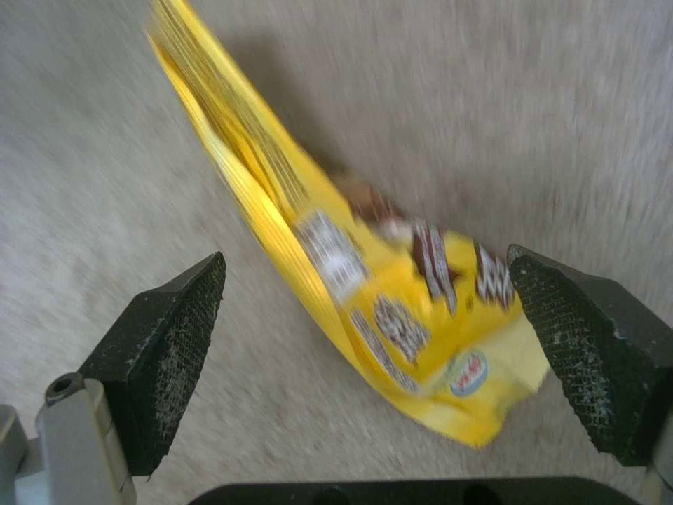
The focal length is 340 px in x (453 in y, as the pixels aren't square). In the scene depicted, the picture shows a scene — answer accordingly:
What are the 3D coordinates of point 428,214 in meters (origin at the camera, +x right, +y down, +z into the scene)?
(0.040, -0.013, 0.152)

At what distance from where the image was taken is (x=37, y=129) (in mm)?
179

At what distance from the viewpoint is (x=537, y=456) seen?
156 millimetres

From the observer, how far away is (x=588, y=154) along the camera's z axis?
0.460 ft

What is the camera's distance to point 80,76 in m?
0.173

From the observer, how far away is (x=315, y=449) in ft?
0.553

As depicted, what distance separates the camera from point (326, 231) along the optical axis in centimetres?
14.4

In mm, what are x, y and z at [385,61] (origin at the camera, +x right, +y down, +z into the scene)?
(21, -63, 151)

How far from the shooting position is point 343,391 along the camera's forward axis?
0.169 m

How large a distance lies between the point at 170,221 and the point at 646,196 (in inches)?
8.29

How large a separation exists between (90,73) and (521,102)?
0.675ft

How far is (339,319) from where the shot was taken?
145 mm

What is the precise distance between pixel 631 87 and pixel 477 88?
2.34 inches

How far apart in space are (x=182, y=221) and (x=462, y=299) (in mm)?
134

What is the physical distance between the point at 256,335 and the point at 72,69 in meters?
0.140

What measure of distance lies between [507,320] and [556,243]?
0.032 meters

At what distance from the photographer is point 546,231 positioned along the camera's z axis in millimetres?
145

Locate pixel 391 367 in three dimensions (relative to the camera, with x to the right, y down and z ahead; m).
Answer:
(0.023, 0.037, 0.147)
